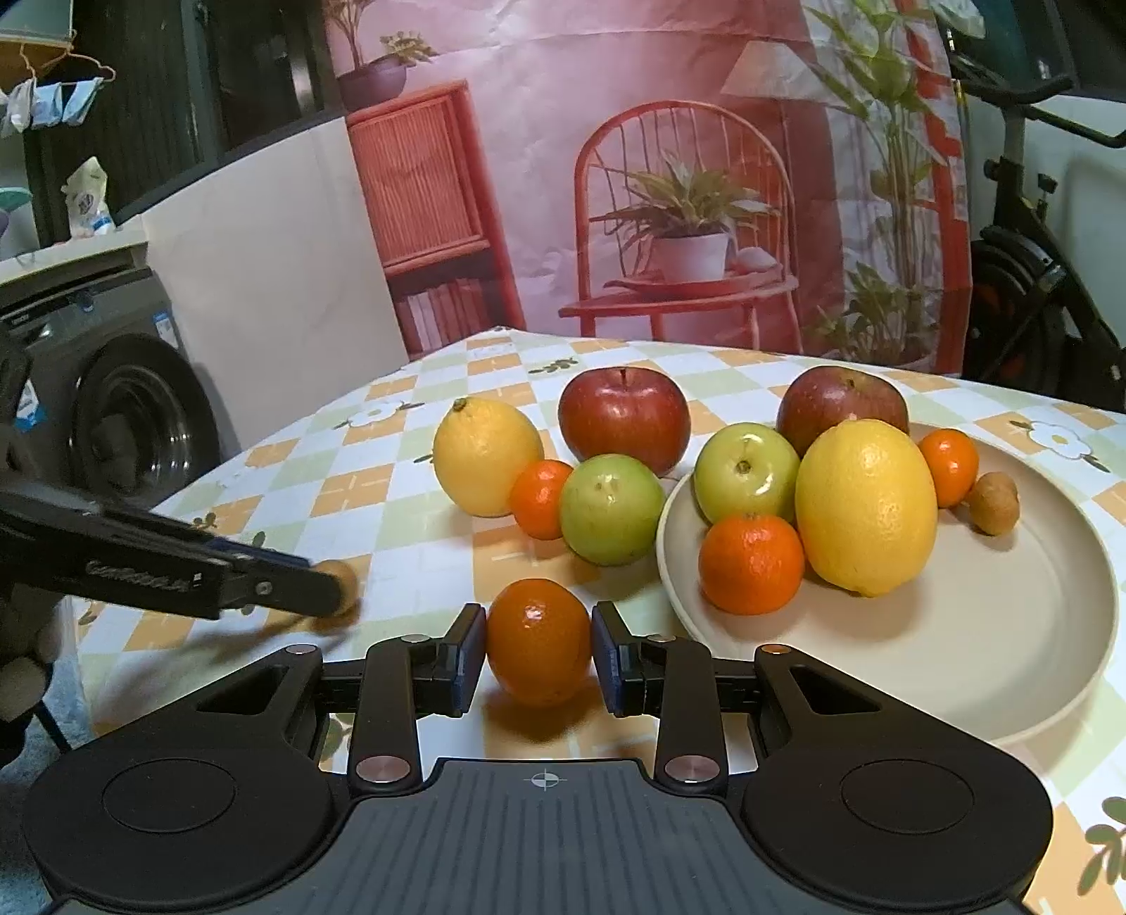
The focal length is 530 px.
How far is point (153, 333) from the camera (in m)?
0.954
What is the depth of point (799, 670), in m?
0.080
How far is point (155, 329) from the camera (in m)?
0.964
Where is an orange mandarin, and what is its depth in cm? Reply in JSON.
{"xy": [539, 641], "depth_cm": 13.5}
